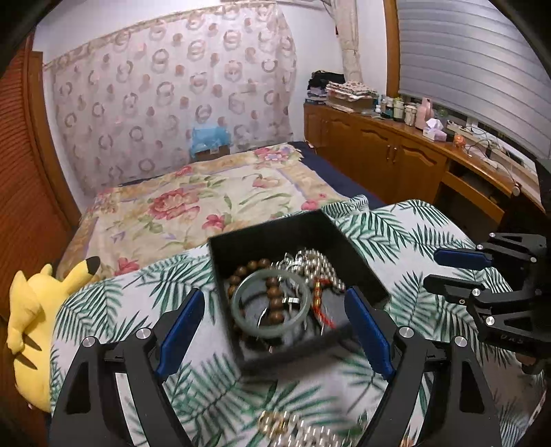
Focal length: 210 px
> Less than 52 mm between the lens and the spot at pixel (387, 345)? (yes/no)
No
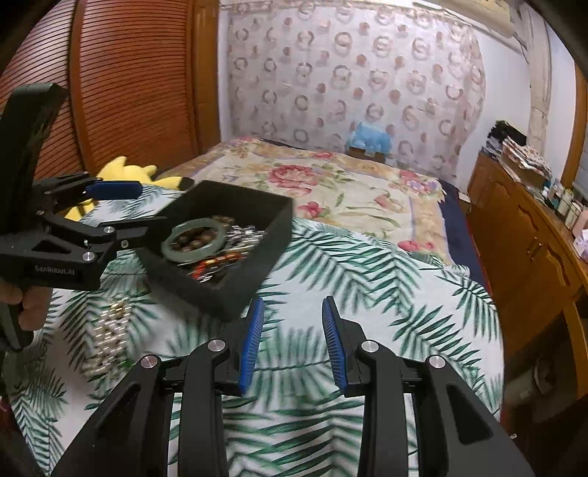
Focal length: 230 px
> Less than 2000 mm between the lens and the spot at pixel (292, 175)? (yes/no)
Yes
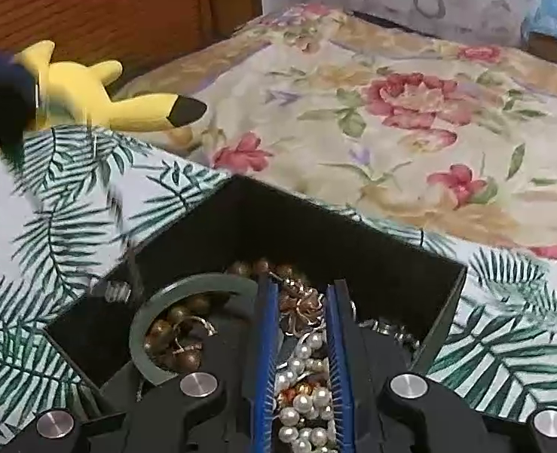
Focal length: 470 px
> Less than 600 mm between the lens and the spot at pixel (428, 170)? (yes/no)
No
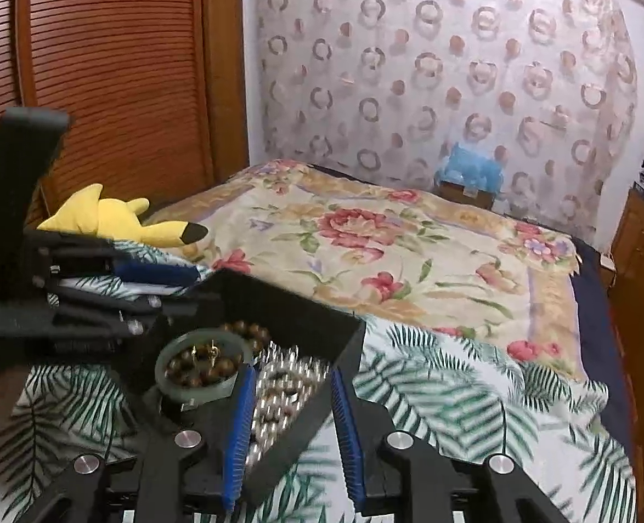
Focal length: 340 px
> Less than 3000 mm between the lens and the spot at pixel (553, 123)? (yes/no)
Yes
